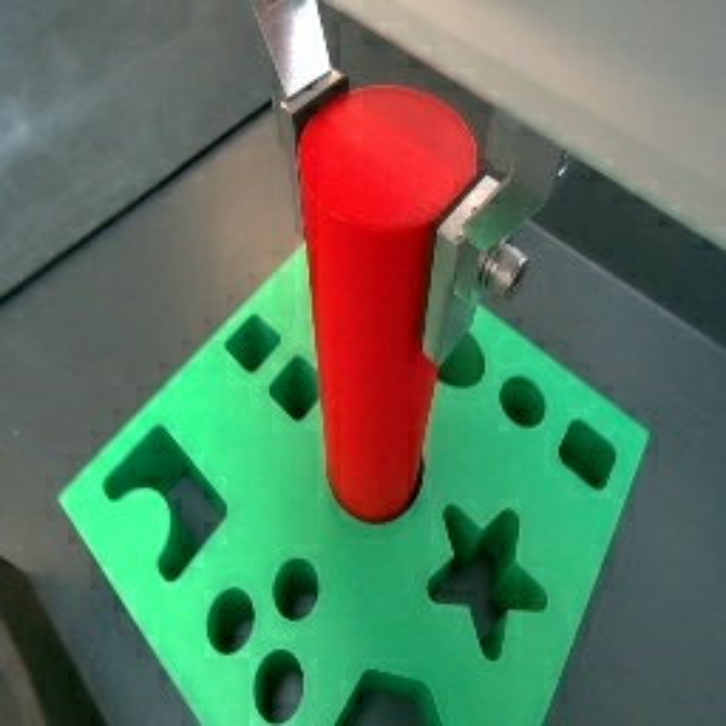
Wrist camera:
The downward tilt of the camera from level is 54°.
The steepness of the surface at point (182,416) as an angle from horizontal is 0°.
